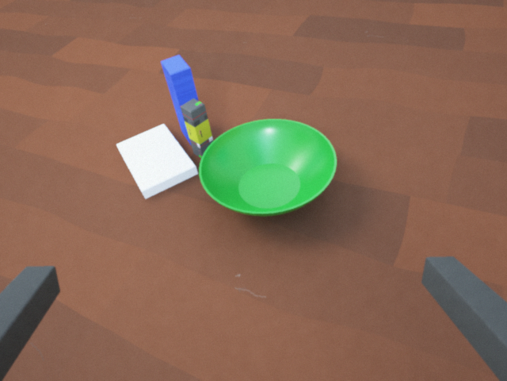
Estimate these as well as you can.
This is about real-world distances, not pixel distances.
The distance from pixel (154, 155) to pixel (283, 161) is 4.4 in.
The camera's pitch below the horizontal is 46°.
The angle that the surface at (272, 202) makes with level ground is 0°.
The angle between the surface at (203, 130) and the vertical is 0°.
